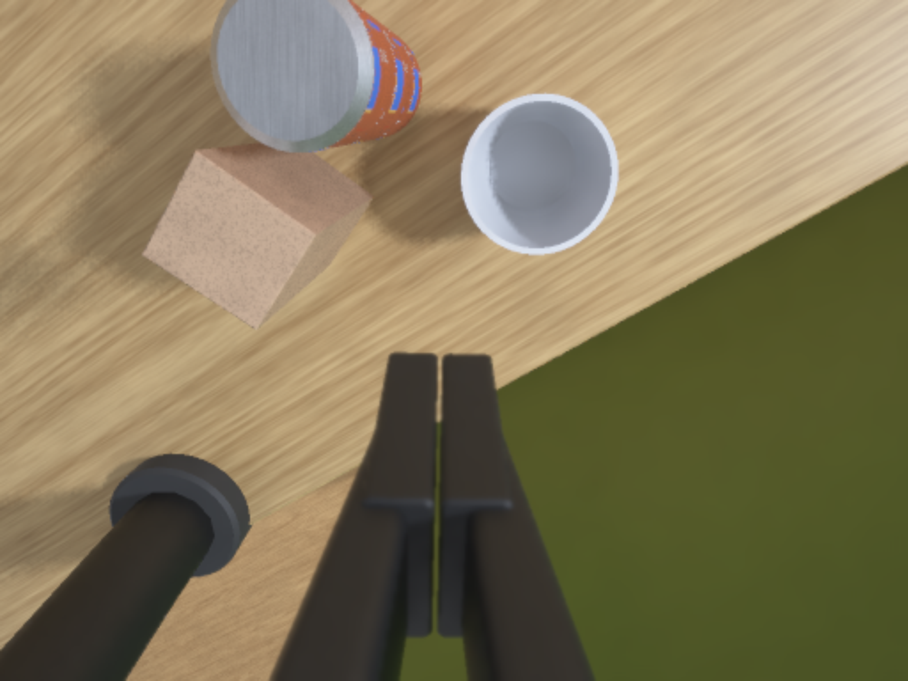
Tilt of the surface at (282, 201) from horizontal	89°
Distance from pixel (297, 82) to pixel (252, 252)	69 millimetres
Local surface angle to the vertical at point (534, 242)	5°
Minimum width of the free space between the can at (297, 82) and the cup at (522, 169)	33 millimetres
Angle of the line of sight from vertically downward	21°
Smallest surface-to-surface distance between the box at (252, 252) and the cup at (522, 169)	54 millimetres
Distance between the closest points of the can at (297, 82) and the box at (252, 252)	21 millimetres
